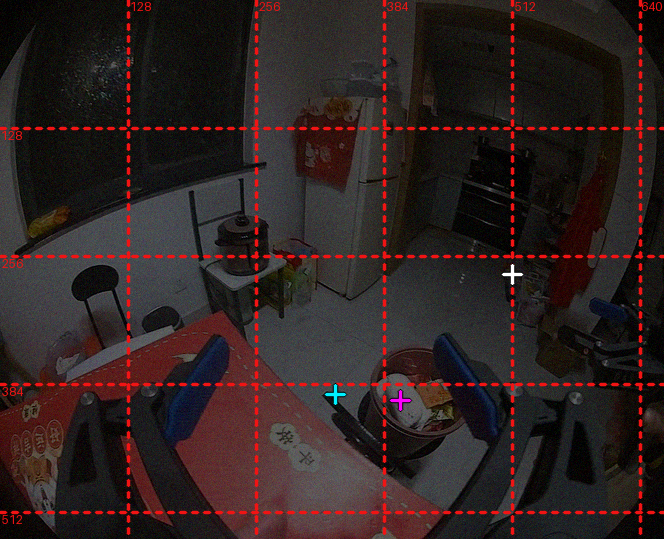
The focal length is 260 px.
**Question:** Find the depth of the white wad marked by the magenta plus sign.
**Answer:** That's 1.6 ft.

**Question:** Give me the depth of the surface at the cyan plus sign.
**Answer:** Its depth is about 4.0 ft.

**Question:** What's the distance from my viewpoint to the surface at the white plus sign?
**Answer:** Depth: 6.5 ft.

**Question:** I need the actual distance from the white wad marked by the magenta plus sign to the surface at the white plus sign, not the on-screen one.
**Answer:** Around 7.1 ft, point to point.

